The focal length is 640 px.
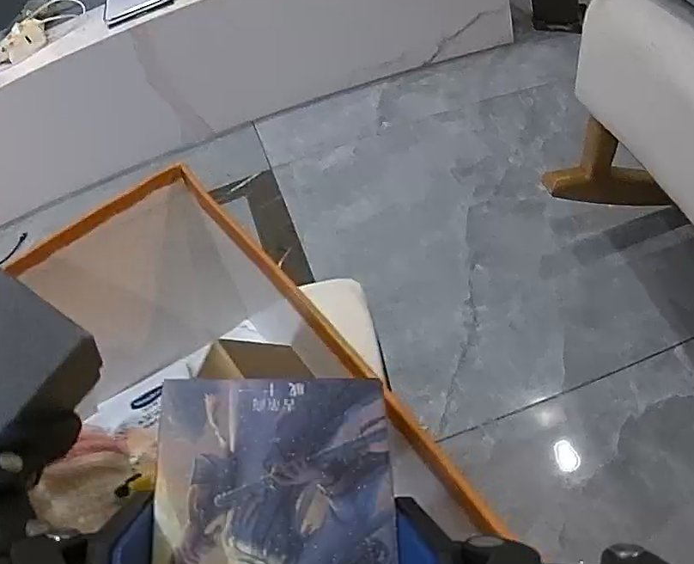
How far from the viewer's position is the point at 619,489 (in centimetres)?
66.0

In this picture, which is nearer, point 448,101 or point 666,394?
point 666,394

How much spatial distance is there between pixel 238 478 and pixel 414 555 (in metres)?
0.039

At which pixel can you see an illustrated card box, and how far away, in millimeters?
[280, 525], 120 millimeters

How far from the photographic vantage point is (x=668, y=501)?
638 millimetres

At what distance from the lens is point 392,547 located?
119mm

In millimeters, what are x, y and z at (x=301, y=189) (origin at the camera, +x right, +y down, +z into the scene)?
(-78, -164, 1134)

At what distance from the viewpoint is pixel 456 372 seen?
80.8cm

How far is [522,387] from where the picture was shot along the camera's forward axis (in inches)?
30.47

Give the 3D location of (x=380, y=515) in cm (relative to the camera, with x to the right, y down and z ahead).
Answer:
(0.7, 4.6, 12.3)

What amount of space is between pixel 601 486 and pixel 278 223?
2.181ft

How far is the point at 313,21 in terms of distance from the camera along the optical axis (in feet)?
4.022

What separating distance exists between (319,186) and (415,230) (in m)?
0.219

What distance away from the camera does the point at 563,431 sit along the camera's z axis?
72.3 centimetres

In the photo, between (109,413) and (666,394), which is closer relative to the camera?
(109,413)

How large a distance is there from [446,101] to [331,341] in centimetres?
112.7

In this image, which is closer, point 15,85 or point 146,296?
point 146,296

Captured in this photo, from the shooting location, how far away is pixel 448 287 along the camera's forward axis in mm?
909
